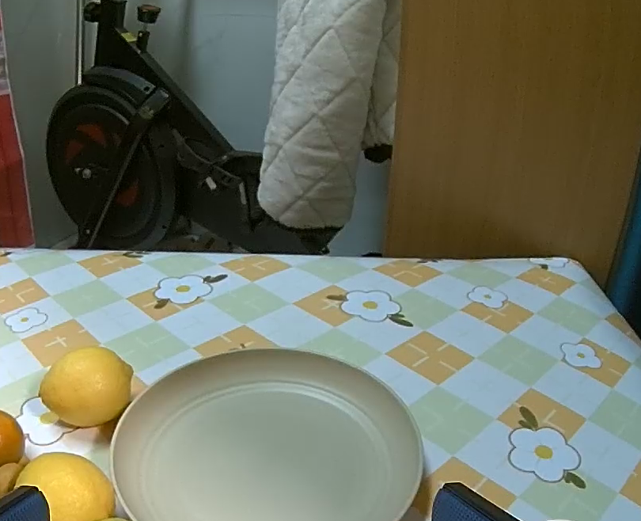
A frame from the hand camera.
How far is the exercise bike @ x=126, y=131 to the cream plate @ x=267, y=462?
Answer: Close to 111.6 cm.
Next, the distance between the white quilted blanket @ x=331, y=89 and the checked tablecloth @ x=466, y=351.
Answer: The distance is about 51.6 cm.
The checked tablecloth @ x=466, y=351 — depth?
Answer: That's 49.0 cm.
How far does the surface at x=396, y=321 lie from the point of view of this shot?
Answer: That's 52.6 cm.
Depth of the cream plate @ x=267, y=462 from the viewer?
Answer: 36.3 cm, roughly.
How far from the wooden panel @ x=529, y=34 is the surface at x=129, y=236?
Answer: Estimated: 114.6 cm.
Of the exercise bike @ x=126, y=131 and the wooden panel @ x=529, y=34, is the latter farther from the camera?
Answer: Nope.
